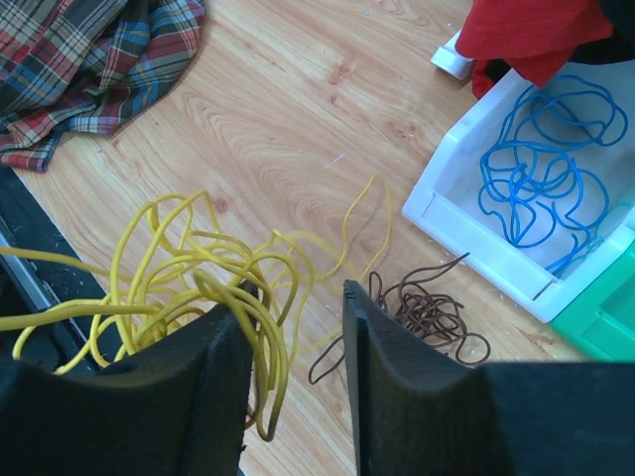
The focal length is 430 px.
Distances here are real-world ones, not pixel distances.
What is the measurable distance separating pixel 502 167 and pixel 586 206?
0.067m

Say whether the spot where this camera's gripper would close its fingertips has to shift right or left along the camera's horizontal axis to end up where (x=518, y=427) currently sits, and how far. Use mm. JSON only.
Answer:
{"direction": "right", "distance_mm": 20}

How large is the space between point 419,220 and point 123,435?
270mm

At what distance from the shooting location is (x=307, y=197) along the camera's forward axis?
355mm

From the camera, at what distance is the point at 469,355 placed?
29.3 cm

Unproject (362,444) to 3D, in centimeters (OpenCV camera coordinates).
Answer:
(1.0, 4.5, 9.2)

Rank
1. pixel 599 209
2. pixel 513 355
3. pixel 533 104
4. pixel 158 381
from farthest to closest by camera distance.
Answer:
pixel 533 104 → pixel 599 209 → pixel 513 355 → pixel 158 381

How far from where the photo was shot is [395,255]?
32.7 cm

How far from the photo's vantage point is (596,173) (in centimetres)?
32.5

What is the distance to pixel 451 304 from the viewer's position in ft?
1.008

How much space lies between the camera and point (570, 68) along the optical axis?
0.314 meters

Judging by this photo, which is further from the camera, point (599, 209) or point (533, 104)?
point (533, 104)

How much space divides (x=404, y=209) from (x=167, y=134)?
23.6 cm

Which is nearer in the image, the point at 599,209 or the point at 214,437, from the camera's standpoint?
the point at 214,437

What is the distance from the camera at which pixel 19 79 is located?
1.201 ft

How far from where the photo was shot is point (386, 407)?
0.208ft

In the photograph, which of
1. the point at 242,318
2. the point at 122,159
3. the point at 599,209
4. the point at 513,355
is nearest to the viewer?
the point at 242,318

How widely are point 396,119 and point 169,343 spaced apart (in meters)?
0.327

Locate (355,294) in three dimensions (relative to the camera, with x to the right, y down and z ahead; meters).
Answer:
(0.011, 0.017, 0.128)

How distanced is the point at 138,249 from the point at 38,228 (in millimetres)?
107

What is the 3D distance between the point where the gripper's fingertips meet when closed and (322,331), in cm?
16.9

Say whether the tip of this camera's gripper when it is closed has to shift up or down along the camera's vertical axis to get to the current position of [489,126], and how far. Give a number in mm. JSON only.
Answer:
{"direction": "up", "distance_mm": 98}

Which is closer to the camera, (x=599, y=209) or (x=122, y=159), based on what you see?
(x=599, y=209)

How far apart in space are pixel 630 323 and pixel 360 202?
0.676 ft

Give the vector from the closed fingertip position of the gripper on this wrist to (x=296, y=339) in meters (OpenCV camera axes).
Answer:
(-0.010, 0.055, 0.160)

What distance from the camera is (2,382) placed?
0.111ft

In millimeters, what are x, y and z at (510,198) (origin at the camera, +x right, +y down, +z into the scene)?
(143, -29, 314)
